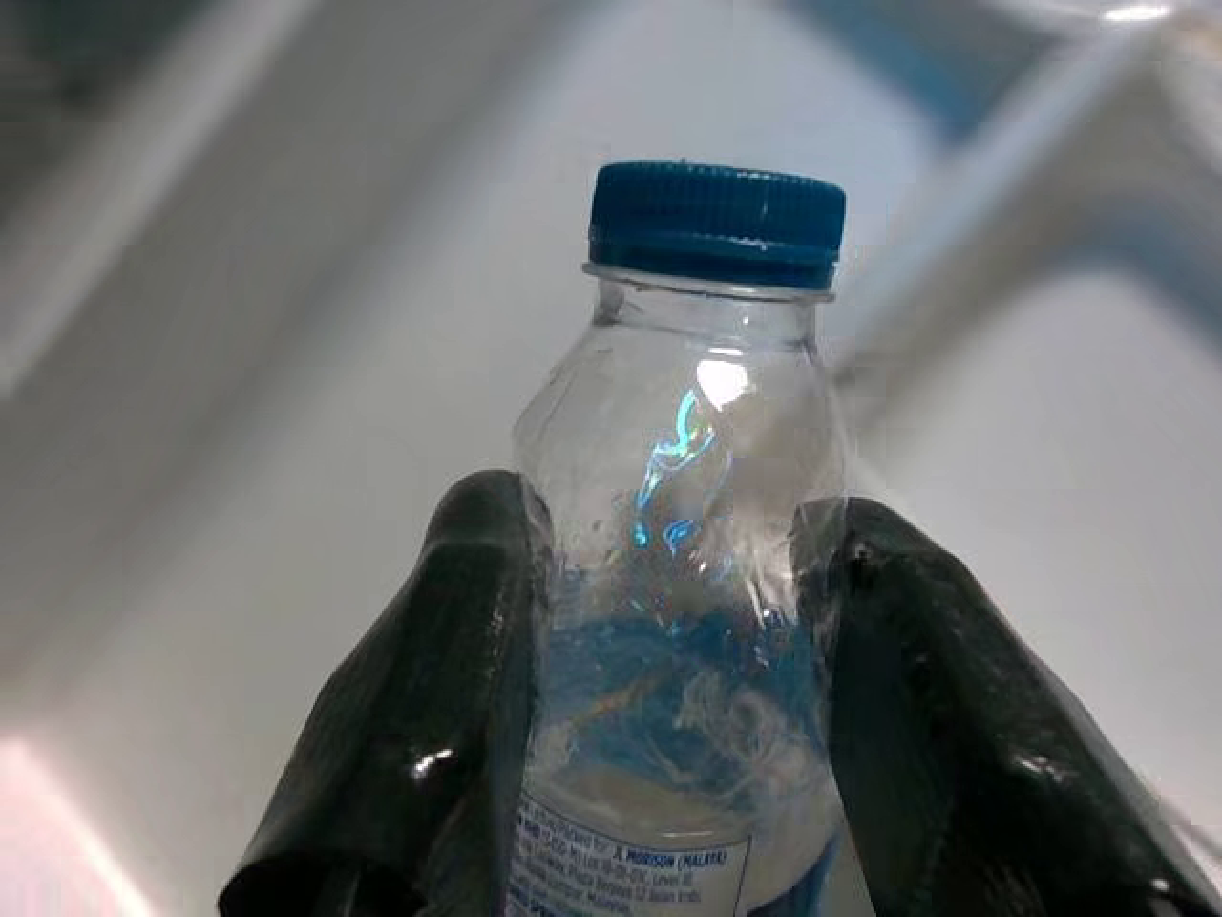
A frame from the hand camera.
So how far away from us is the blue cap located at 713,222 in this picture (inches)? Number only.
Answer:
3.0
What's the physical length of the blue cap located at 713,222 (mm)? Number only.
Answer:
28
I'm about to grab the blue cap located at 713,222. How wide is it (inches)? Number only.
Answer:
0.4
